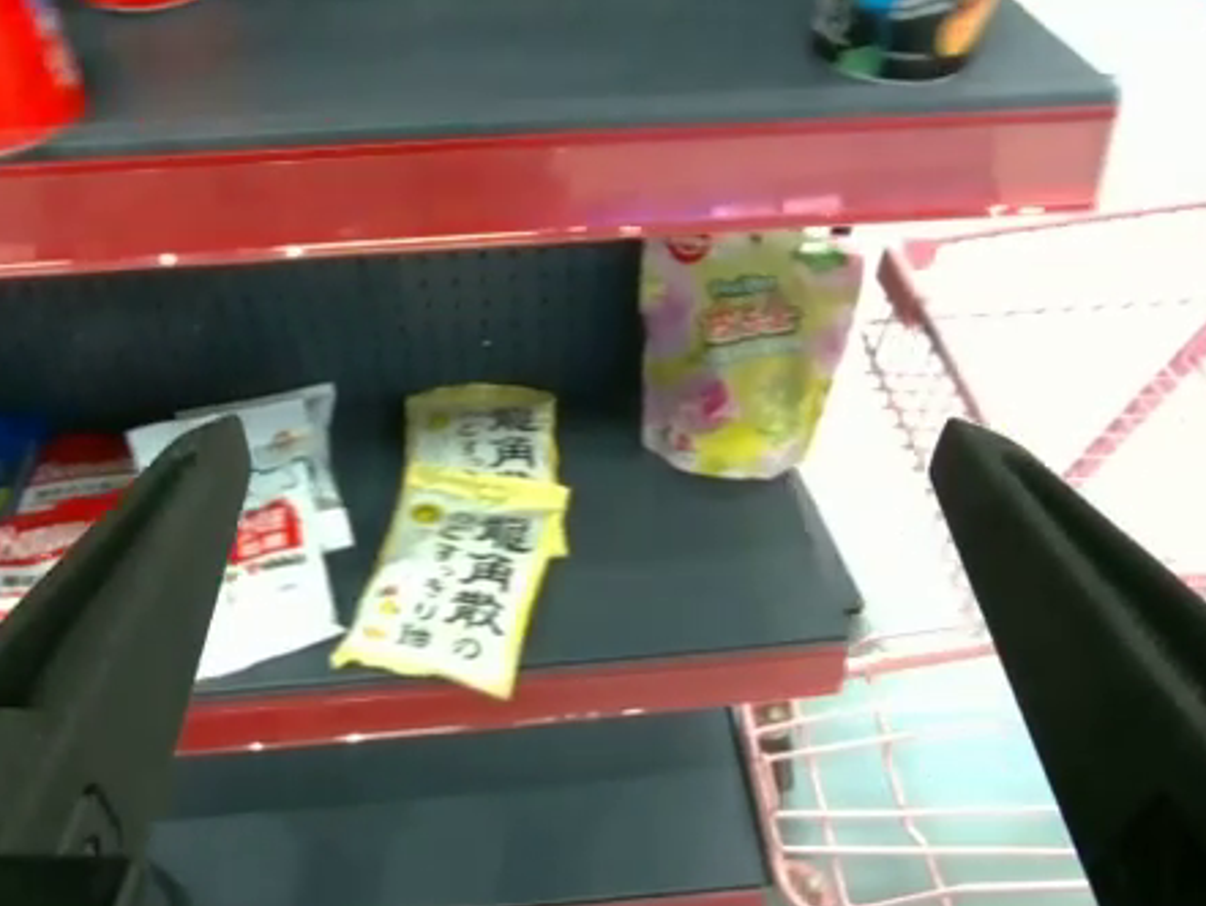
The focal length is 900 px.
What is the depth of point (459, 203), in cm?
34.2
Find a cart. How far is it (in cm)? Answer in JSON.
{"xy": [912, 814], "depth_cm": 101.9}
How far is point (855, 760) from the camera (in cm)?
108.1
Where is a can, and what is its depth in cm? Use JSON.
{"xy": [893, 31], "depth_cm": 33.6}
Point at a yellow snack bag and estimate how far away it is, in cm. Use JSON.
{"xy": [451, 590], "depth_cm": 65.9}
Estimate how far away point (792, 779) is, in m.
1.01
